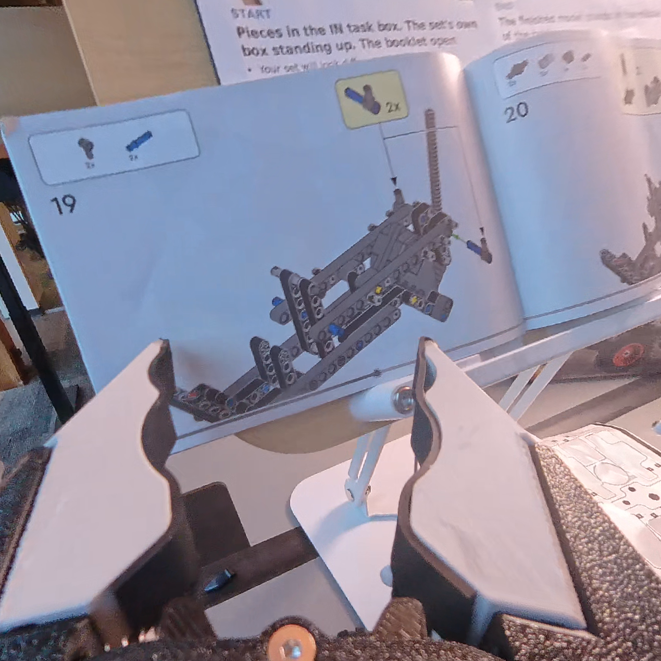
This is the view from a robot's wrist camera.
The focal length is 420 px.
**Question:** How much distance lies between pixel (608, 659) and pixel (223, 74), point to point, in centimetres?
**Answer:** Approx. 19.7 cm.

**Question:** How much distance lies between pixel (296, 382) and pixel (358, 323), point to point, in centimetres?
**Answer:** Approx. 3.6 cm.

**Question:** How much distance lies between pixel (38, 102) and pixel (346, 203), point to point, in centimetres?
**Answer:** Approx. 374.3 cm.

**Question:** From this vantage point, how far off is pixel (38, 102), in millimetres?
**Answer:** Approx. 2967 mm.

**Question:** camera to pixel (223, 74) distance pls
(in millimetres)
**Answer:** Approx. 170 mm.

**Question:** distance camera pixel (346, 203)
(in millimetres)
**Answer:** Approx. 177 mm.

